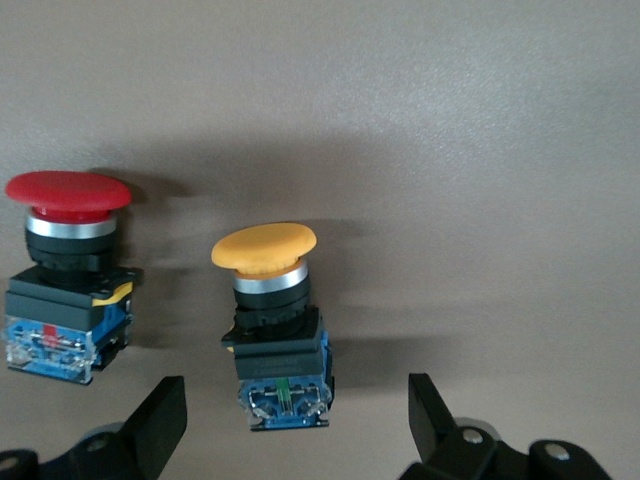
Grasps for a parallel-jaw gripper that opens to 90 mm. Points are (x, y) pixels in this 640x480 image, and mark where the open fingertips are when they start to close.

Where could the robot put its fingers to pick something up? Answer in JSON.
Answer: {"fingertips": [[210, 323], [351, 311]]}

